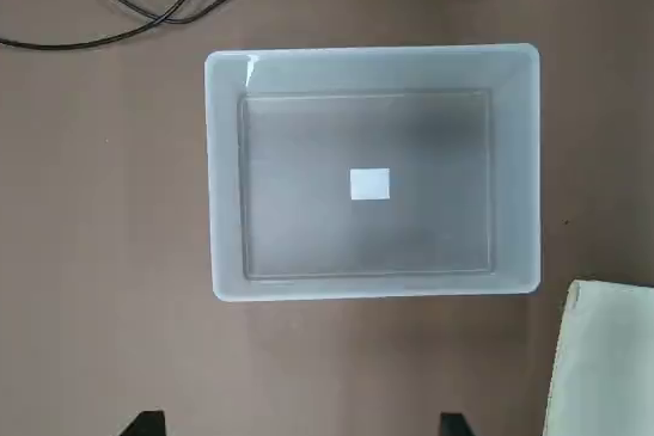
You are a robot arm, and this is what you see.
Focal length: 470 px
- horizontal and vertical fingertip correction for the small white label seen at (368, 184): 4.8cm right; 10.0cm up
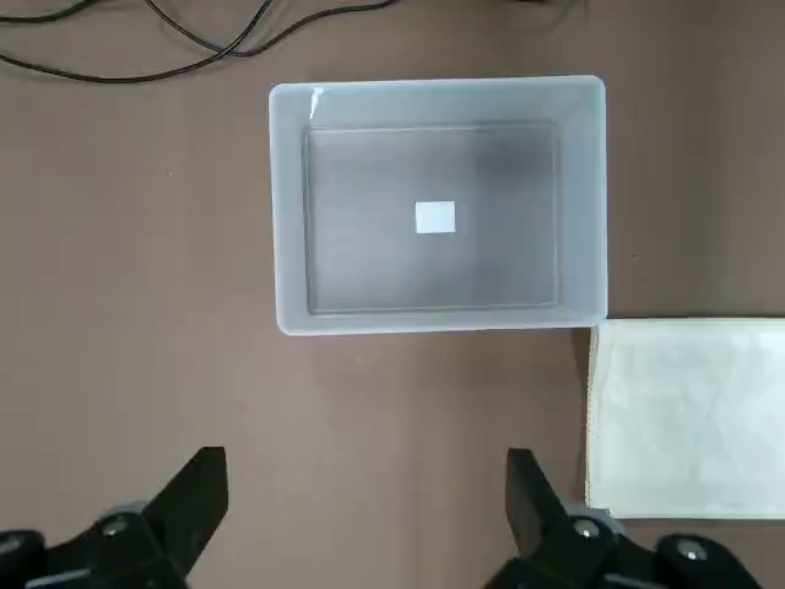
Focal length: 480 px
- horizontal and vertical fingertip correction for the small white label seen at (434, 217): 4.8cm right; 9.7cm up
